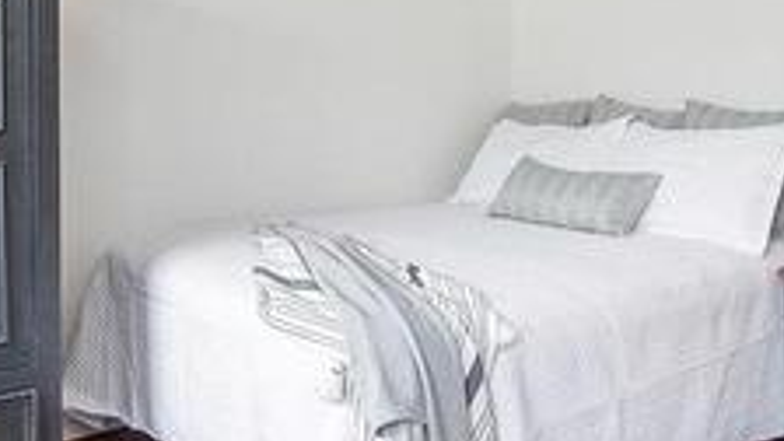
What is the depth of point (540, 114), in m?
3.54
